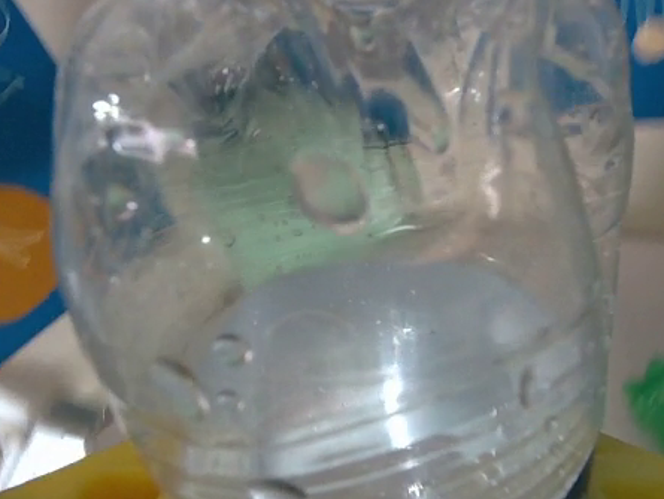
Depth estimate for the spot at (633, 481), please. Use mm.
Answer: Roughly 68 mm.
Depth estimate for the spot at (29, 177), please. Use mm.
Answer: Roughly 730 mm.
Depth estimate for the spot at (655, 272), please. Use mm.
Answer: Roughly 581 mm.
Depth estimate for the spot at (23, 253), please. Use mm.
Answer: Roughly 734 mm.
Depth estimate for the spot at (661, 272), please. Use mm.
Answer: Roughly 577 mm.
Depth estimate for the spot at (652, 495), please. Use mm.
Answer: Roughly 65 mm.
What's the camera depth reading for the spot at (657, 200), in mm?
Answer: Roughly 617 mm.
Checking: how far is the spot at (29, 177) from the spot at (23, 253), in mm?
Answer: Roughly 92 mm.
